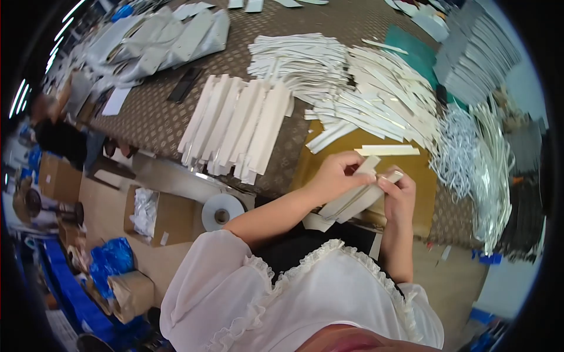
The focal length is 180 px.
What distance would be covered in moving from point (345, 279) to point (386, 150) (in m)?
0.36

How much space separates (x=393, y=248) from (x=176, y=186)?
1.32 m

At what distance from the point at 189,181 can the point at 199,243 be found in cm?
108.2

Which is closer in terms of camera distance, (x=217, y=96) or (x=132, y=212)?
(x=217, y=96)

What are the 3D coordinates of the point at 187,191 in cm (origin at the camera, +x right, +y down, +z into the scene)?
(-66.2, 12.3, 118.2)

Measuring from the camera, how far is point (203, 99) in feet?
1.39

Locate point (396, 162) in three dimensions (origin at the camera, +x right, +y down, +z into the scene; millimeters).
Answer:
(331, -34, 428)

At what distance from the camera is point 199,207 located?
1.19 m

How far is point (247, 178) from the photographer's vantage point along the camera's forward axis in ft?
1.38

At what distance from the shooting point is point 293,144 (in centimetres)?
45.1

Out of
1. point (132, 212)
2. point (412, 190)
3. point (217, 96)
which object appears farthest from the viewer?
point (132, 212)

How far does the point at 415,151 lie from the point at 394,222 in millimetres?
284

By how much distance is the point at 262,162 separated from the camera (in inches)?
16.65

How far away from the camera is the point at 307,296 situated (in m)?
0.18

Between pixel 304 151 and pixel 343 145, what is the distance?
4.01 inches

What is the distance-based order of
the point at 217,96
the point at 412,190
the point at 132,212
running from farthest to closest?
the point at 132,212
the point at 217,96
the point at 412,190

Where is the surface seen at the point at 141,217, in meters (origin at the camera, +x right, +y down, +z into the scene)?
(-0.892, 0.281, 0.895)

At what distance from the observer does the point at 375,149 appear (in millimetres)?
425

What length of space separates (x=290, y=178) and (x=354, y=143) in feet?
0.62

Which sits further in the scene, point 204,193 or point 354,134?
point 204,193

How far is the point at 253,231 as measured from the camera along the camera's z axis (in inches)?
12.43

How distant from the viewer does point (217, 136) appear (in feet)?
1.36
